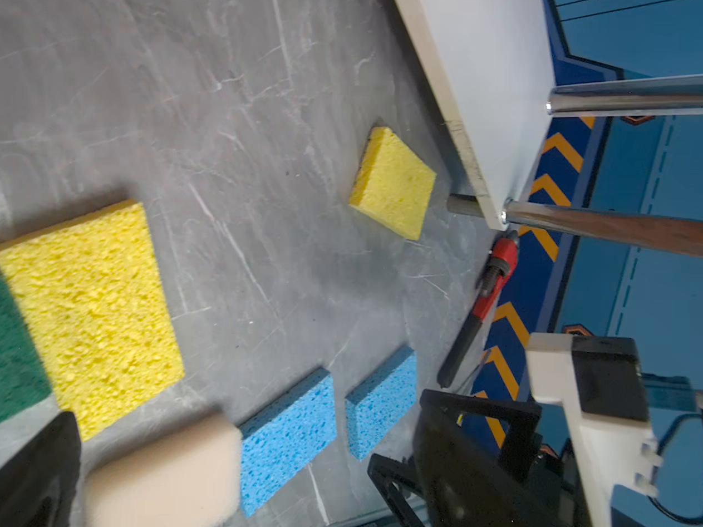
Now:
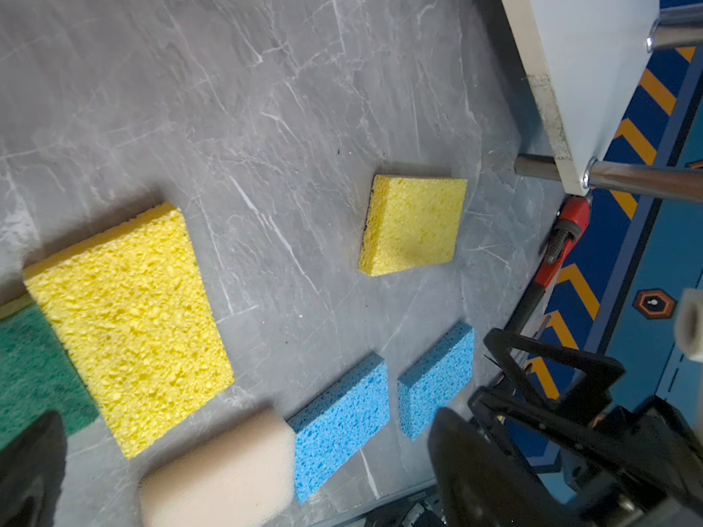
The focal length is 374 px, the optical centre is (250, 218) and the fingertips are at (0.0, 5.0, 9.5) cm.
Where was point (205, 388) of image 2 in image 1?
[156, 379]
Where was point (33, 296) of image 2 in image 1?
[0, 269]
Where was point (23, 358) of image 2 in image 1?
out of view
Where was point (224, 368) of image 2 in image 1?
[175, 361]
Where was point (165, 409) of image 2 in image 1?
[116, 396]
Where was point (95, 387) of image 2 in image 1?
[50, 364]
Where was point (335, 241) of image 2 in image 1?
[284, 254]
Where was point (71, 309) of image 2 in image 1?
[34, 285]
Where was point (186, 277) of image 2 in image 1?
[144, 267]
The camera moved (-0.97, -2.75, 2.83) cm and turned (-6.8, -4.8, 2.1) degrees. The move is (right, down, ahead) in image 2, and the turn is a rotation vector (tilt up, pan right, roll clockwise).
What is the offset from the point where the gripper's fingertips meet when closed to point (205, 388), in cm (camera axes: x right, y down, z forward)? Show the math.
Same point in image 1: (156, 379)
Lens distortion: small
Without the rotation = (156, 379) rotated by (6.8, 4.8, -2.1) degrees = (197, 329)
Disparity in y = 329 - 388 = -59 px
Pixels from centre = 329 - 218 = 111 px
Depth = (focal length * move down - pixels from centre * move ahead) / disparity = (374 * (-2.75) - 111 * 2.83) / (-59) = (-1028.5 - 314.13) / (-59) = -1342.63 / (-59) = 22.8 cm
Right of the camera ≈ -2.7 cm
Down from the camera ≈ 9.6 cm
Offset = (right, down, depth) - fingertips = (-2.7, 9.6, 22.8) - (0.0, 5.0, 9.5) = (-2.7, 4.6, 13.3) cm
Between the fingers? no
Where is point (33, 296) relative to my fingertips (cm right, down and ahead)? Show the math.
Same point in image 1: (0, 269)
Lens distortion: small
Without the rotation = (0, 269) rotated by (6.8, 4.8, -2.1) degrees = (46, 231)
Disparity in y = 231 - 296 = -65 px
Pixels from centre = 231 - 218 = 13 px
Depth = (focal length * move down - pixels from centre * move ahead) / disparity = (374 * (-2.75) - 13 * 2.83) / (-65) = (-1028.5 - 36.79) / (-65) = -1065.29 / (-65) = 16.4 cm
Right of the camera ≈ -9.4 cm
Down from the camera ≈ 3.2 cm
Offset = (right, down, depth) - fingertips = (-9.4, 3.2, 16.4) - (0.0, 5.0, 9.5) = (-9.4, -1.8, 6.9) cm
Between the fingers? no
